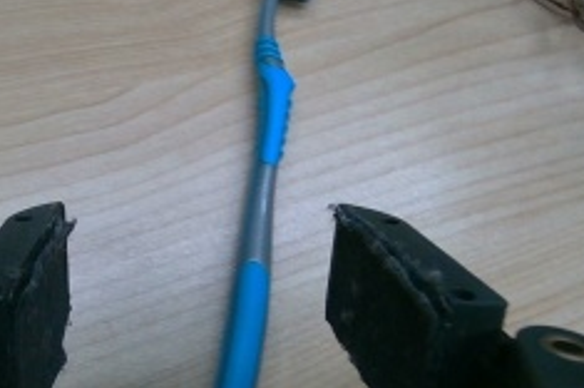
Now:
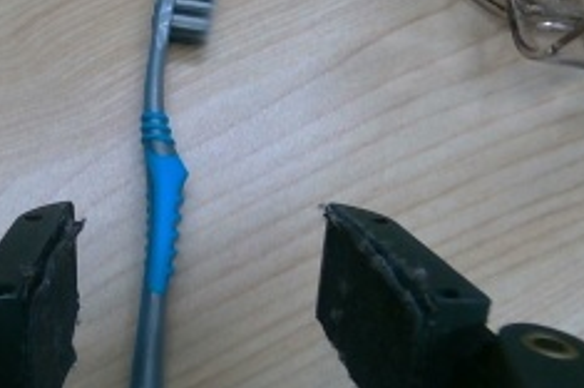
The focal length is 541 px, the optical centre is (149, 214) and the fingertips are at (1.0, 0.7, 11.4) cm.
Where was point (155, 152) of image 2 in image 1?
[268, 65]
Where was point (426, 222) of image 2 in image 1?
[502, 154]
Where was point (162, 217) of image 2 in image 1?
[273, 113]
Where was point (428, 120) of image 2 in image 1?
[499, 81]
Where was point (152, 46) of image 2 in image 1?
out of view
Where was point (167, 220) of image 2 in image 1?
[277, 116]
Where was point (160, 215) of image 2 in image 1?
[272, 111]
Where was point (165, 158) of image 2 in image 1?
[276, 70]
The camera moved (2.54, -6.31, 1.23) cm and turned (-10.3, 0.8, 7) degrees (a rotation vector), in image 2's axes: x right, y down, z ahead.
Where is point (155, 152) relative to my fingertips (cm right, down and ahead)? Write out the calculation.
In image 1: (268, 65)
Lens distortion: small
Without the rotation = (268, 65) rotated by (10.3, -0.8, -7) degrees = (242, -60)
Parallax in y = -60 − 152 = -212 px
Pixels from centre = -60 − 214 = -274 px
Depth = (focal length × move down − pixels from centre × move ahead) ÷ parallax = (541 × (-6.31) − (-274) × 1.23) ÷ (-212) = (-3413.71 − (-337.02)) ÷ (-212) = -3076.69 ÷ (-212) = 14.5 cm
Right of the camera = (x − centre x) × depth ÷ focal length = (155 − 149) × 14.5 ÷ 541 = 0.2 cm
Down from the camera = (y − centre y) × depth ÷ focal length = (152 − 214) × 14.5 ÷ 541 = -1.7 cm
From the fingertips = (right, down, depth) − fingertips = (0.2, -1.7, 14.5) − (1.0, 0.7, 11.4) = (-0.8, -2.4, 3.1) cm
Would the fingertips close on that exact spot? no
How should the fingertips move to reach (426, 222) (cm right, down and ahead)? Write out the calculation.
In image 1: (502, 154)
Lens distortion: small
Without the rotation = (502, 154) rotated by (10.3, -0.8, -7) degrees = (490, 9)
Parallax in y = 9 − 222 = -213 px
Pixels from centre = 9 − 214 = -205 px
Depth = (focal length × move down − pixels from centre × move ahead) ÷ parallax = (541 × (-6.31) − (-205) × 1.23) ÷ (-213) = (-3413.71 − (-252.15)) ÷ (-213) = -3161.56 ÷ (-213) = 14.8 cm
Right of the camera = (x − centre x) × depth ÷ focal length = (426 − 149) × 14.8 ÷ 541 = 7.6 cm
Down from the camera = (y − centre y) × depth ÷ focal length = (222 − 214) × 14.8 ÷ 541 = 0.2 cm
From the fingertips = (right, down, depth) − fingertips = (7.6, 0.2, 14.8) − (1.0, 0.7, 11.4) = (6.6, -0.5, 3.4) cm
Would the fingertips close on that exact spot? no
